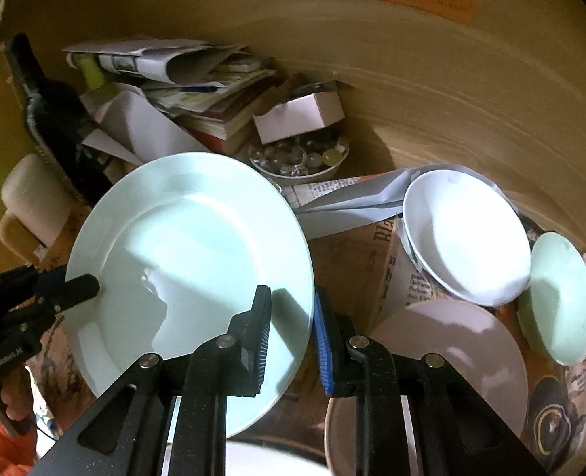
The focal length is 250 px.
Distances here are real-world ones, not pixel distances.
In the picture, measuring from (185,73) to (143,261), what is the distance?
0.173m

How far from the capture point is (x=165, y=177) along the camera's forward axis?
6.19 inches

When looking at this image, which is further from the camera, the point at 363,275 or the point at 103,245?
the point at 363,275

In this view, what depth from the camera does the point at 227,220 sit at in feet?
0.499

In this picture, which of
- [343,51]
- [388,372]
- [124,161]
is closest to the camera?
[388,372]

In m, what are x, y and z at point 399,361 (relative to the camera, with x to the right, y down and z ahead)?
(0.037, 0.042, 0.073)

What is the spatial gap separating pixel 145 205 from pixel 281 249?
0.362 feet

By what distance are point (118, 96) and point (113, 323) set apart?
207 millimetres

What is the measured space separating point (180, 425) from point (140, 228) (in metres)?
0.153

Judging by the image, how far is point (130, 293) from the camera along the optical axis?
0.478 ft

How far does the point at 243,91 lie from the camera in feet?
0.691

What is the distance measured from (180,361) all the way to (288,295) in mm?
66

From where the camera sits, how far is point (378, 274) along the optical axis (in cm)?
21.6

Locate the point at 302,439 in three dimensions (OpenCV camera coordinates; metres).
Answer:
(0.008, 0.151, 0.143)

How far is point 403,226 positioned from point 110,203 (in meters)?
0.267

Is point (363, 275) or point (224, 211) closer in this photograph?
point (224, 211)

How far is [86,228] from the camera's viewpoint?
0.481 ft

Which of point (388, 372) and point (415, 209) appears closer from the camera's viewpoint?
point (388, 372)

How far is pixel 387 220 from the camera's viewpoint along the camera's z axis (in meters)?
0.244

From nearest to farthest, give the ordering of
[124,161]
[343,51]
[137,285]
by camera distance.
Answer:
[137,285]
[343,51]
[124,161]

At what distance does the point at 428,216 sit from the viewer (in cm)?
23.6

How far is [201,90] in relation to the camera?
19.1cm

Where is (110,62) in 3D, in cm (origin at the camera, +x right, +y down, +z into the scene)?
(-18.2, -17.6, 15.2)
